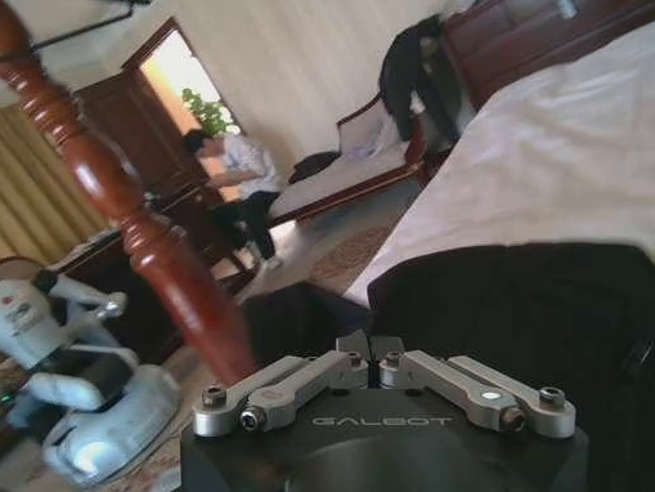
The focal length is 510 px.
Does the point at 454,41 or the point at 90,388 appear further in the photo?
the point at 454,41

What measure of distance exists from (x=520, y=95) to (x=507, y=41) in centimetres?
166.6

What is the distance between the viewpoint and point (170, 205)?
11.321 feet

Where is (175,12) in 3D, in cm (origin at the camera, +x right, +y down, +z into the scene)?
(-130.3, -200.9, 427.4)

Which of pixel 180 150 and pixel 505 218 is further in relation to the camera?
pixel 180 150

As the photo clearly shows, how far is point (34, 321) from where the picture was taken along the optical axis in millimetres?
2279

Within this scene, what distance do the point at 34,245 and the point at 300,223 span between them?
2540mm

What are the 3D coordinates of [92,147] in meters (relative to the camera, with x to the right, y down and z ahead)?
(-0.334, -0.140, 0.716)

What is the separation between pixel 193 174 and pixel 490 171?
453.8 cm

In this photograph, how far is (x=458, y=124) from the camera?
3064mm

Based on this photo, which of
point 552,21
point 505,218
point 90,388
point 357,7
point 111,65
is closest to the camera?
point 505,218

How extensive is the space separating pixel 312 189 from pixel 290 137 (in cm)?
95.8

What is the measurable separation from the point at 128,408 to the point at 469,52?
8.361ft

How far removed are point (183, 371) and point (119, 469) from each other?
705 millimetres

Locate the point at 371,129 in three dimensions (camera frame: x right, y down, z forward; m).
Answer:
(0.311, -0.826, 3.539)

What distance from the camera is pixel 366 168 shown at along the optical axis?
3.260 metres

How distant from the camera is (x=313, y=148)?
4.300m

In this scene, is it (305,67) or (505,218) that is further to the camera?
(305,67)

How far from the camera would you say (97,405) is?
2.059 metres

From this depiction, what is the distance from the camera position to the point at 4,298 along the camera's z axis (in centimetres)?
224.5

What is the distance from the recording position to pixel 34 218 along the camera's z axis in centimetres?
486.7

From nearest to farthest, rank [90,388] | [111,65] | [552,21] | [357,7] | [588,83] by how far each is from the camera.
[588,83], [90,388], [552,21], [357,7], [111,65]

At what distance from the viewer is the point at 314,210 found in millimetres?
3682
